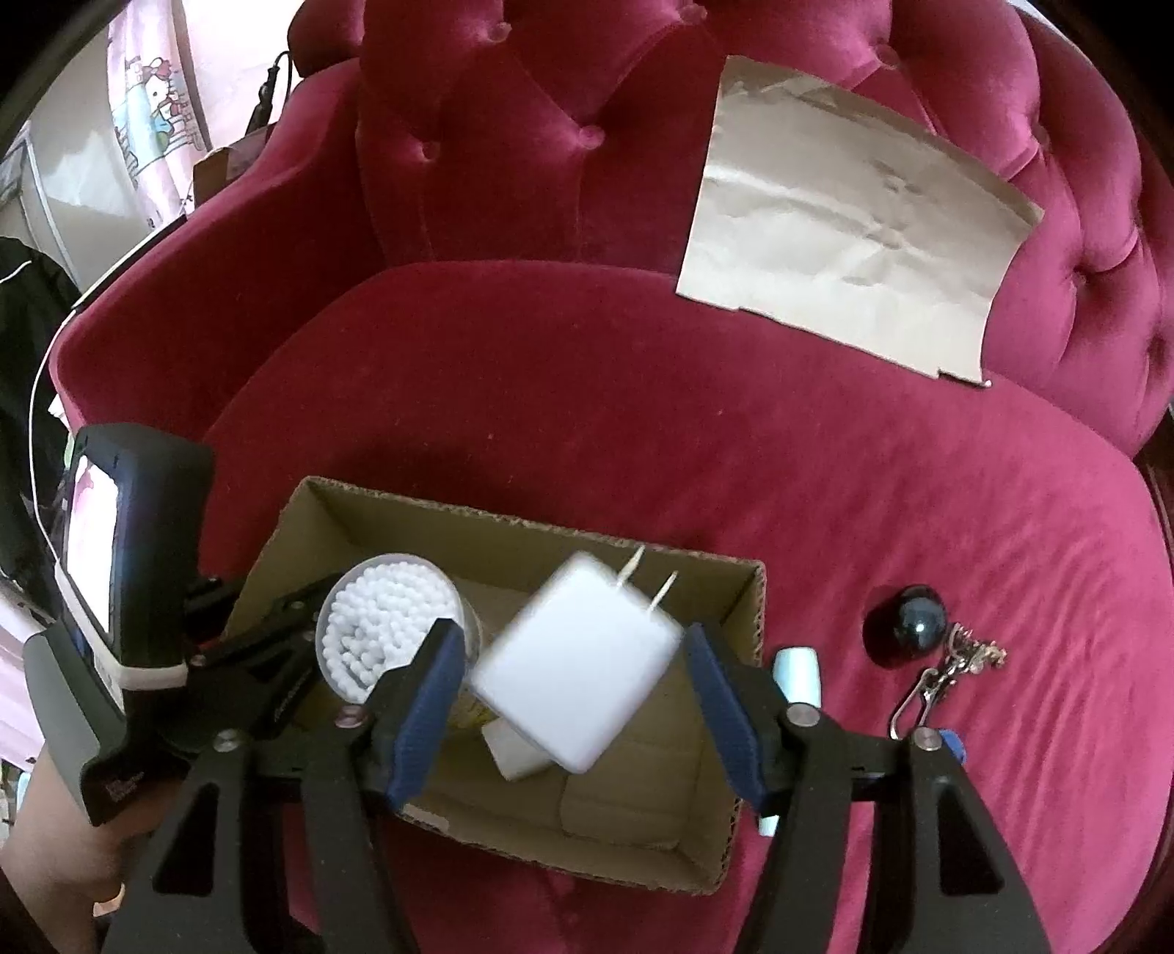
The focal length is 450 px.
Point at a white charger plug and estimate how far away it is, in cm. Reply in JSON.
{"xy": [580, 672], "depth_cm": 10.3}
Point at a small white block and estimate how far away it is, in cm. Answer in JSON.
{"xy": [518, 753], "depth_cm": 15.5}
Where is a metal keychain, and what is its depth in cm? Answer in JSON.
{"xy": [947, 672], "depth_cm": 17.1}
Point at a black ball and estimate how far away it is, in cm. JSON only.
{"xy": [907, 624], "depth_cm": 16.4}
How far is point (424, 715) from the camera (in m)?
0.08
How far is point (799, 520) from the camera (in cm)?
23.3
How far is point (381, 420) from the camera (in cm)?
29.6
